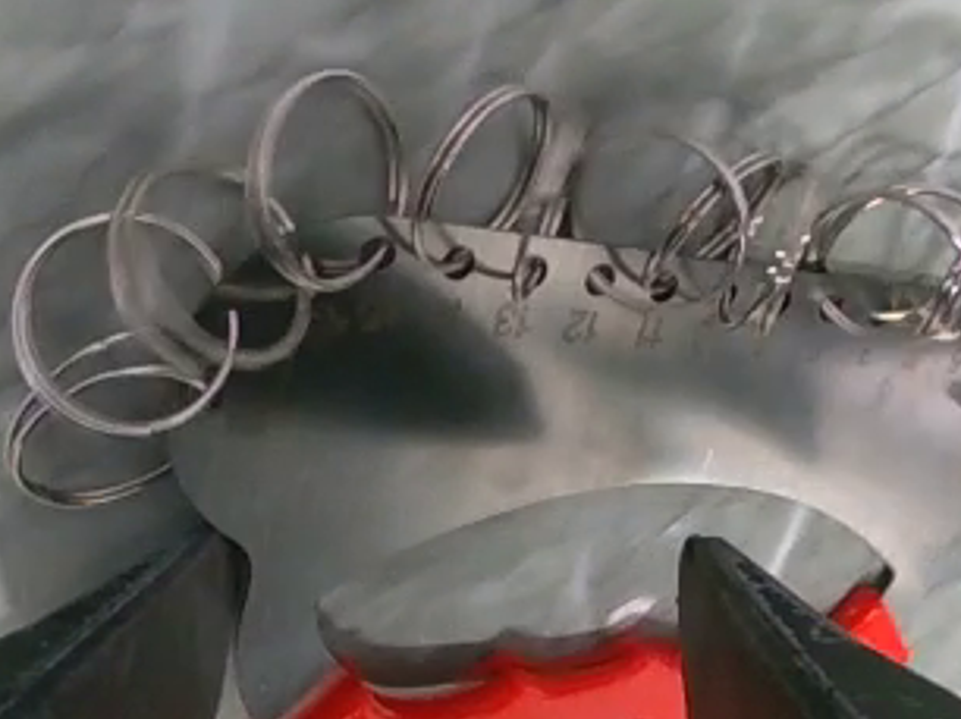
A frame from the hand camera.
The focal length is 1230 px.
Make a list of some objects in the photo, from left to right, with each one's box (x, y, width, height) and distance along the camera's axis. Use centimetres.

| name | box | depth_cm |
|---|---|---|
| metal ring | [3, 333, 182, 176] | 13.4 |
| metal ring | [9, 214, 230, 226] | 13.3 |
| metal ring | [107, 170, 204, 200] | 13.7 |
| metal ring | [245, 69, 163, 226] | 13.6 |
| metal ring | [411, 85, 142, 194] | 14.7 |
| metal key ring holder | [587, 132, 195, 182] | 16.2 |
| metal ring | [594, 132, 163, 182] | 16.2 |

